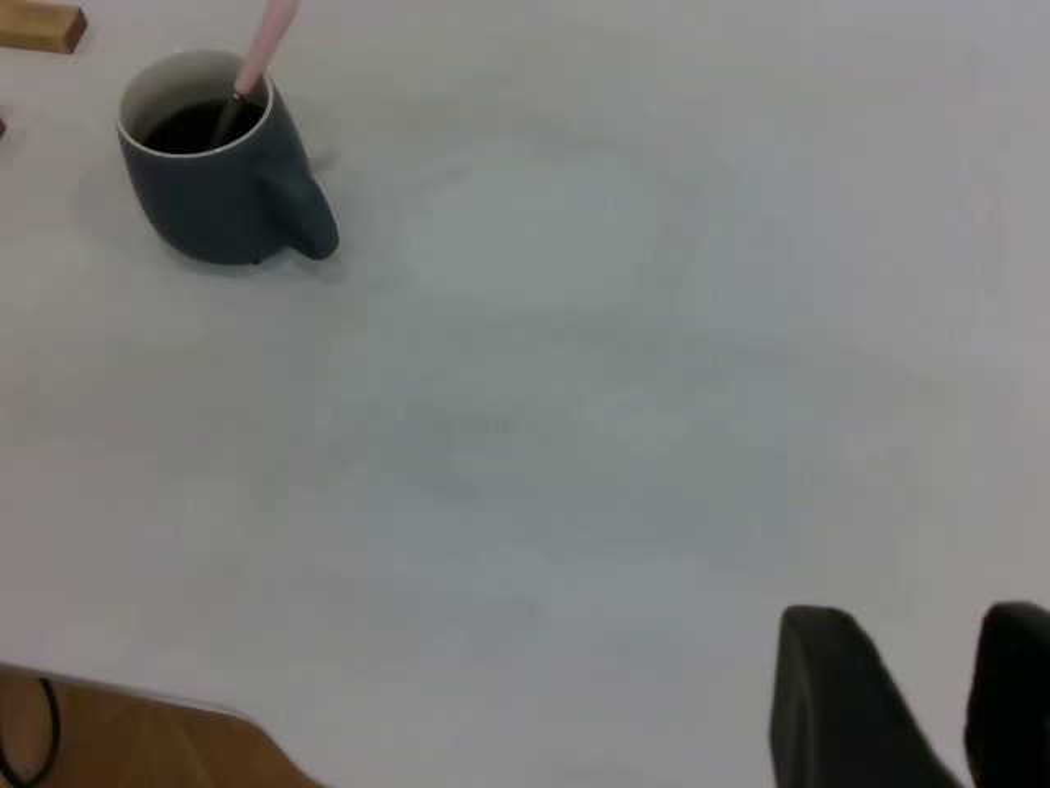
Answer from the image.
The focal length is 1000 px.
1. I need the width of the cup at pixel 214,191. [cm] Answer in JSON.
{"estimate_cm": 9}
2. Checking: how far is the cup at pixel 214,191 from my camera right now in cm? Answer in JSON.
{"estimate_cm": 52}
